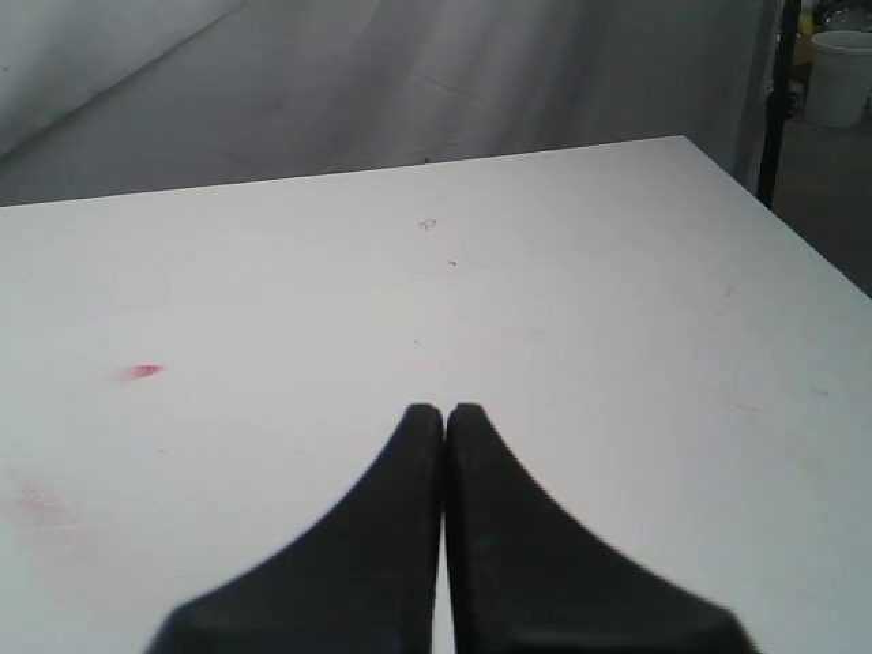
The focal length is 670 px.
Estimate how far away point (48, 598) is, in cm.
30.0
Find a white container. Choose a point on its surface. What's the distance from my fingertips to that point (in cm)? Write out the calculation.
Where the fingertips would meet: pixel (443, 488), depth ≈ 12.0 cm
White container: pixel (839, 87), depth ≈ 242.8 cm
Ahead = object depth - fingertip depth = 242.8 - 12.0 = 230.8 cm
Right of the fingertips ≈ 145.0 cm
Down from the fingertips ≈ -79.3 cm
Total distance = sqrt(ahead^2 + right^2 + down^2) = sqrt(230.8^2 + 145.0^2 + (-79.3)^2) = 283.9 cm
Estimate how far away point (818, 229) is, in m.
1.903
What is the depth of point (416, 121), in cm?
96.9
